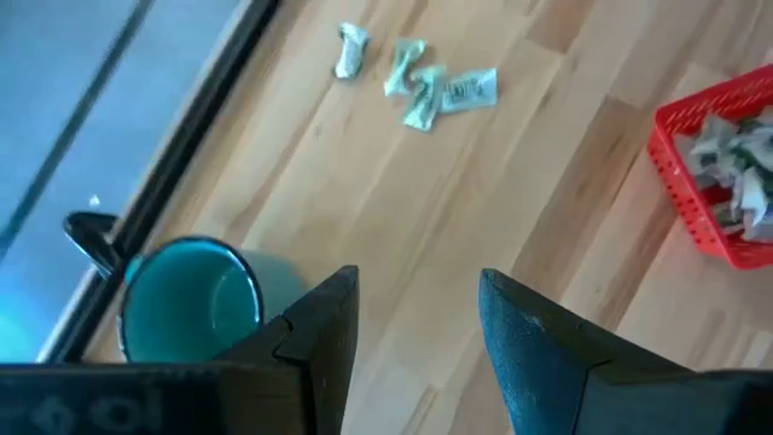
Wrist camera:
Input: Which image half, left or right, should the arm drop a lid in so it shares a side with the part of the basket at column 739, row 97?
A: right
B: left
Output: A
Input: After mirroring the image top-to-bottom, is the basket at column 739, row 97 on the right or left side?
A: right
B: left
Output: A
